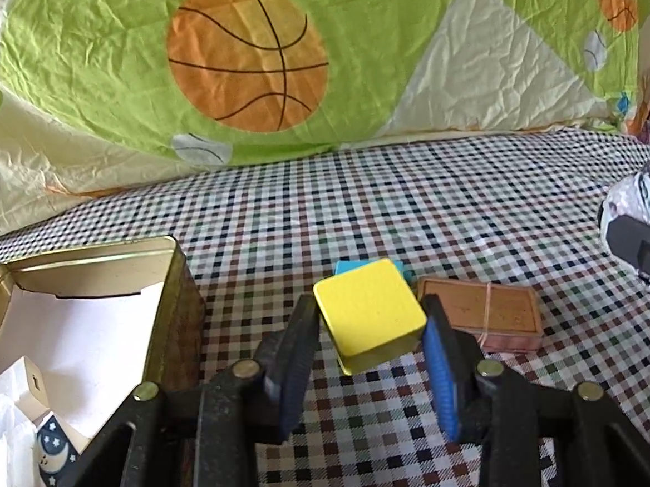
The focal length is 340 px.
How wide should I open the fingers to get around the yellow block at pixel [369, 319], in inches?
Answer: 1.2 inches
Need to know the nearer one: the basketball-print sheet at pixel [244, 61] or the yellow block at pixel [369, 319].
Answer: The yellow block
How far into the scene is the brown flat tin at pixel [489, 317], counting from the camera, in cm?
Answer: 17.0 centimeters
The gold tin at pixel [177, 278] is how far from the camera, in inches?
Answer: 6.3 inches
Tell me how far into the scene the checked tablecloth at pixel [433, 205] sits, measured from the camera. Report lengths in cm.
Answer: 29.4 centimeters
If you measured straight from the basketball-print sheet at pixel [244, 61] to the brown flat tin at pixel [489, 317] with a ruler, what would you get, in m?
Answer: 0.289 meters
